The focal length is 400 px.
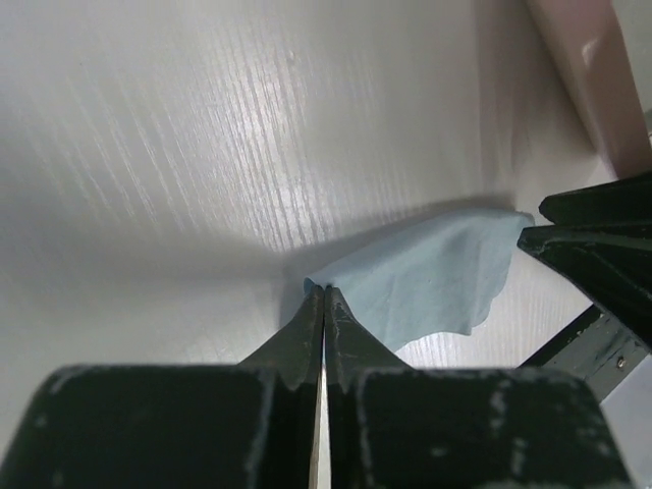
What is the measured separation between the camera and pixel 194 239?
128mm

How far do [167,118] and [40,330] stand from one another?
70mm

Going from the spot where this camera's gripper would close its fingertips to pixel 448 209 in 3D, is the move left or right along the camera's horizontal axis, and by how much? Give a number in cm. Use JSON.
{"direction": "right", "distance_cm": 6.1}

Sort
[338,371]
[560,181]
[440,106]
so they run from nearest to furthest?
[338,371] < [440,106] < [560,181]

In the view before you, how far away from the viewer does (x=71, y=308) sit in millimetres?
114

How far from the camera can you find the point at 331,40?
5.20 inches

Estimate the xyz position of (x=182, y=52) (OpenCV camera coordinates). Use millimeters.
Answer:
(-40, -54, 110)

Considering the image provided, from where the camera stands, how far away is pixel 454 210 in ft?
0.627

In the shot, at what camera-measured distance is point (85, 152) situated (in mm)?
105

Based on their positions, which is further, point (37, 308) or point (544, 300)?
point (544, 300)

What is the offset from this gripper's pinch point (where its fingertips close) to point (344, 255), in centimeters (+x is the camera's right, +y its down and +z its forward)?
(1.0, -1.4, 1.4)

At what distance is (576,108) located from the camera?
20.9cm

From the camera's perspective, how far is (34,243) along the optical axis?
10.5 cm

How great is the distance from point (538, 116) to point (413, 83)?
0.092m

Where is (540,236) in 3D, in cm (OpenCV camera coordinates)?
(10.0, -0.4, 18.1)

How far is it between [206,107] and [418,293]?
130 millimetres

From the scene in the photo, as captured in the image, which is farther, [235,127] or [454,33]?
[454,33]

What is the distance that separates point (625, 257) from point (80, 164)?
0.642 feet

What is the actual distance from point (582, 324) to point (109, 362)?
0.337m

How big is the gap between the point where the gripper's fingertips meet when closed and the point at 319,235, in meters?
0.022

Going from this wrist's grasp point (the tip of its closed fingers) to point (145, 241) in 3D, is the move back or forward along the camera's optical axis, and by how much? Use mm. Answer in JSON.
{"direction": "back", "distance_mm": 30}

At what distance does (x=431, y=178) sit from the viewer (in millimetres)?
176

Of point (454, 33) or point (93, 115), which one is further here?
point (454, 33)

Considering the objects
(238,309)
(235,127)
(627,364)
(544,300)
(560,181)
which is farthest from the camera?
(627,364)

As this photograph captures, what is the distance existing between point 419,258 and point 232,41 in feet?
0.388

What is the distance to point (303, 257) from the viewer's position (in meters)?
0.152

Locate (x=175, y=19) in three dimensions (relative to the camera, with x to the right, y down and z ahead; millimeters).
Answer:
(-41, -61, 107)
